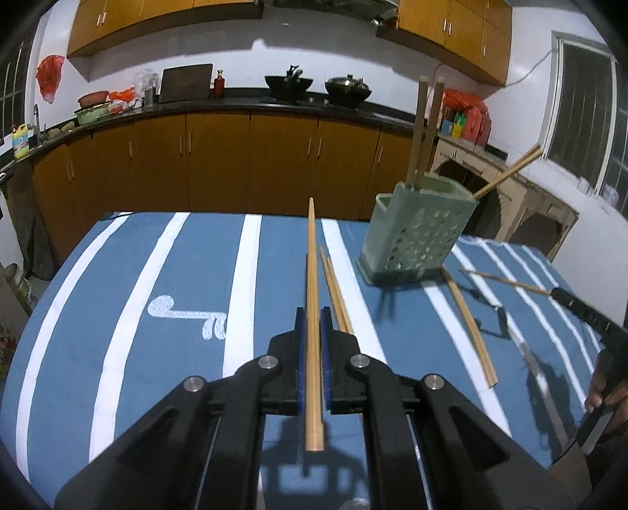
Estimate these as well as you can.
(1) What's the camera depth reading for pixel (483,101) in centimetres?
Solution: 150.5cm
(2) Give me the depth of pixel (151,108). Give it in centimetres.
Solution: 110.6cm
(3) For this photo, is the long wooden chopstick seen at (312,267) or the green perforated utensil holder seen at (412,235) closer to the camera?
Solution: The long wooden chopstick
(4) how about pixel (340,372), is it farther than 3cm from the camera
(yes/no)
Solution: Yes
(5) Check which of pixel (489,359) and pixel (209,128) is farther from the camera.
Solution: Pixel (209,128)
(6) depth from camera for pixel (342,115)
Give it in centimetres.
Solution: 121.5cm
(7) If I'm looking through this camera, how far away is pixel (380,166) in centimetres?
Solution: 144.1cm
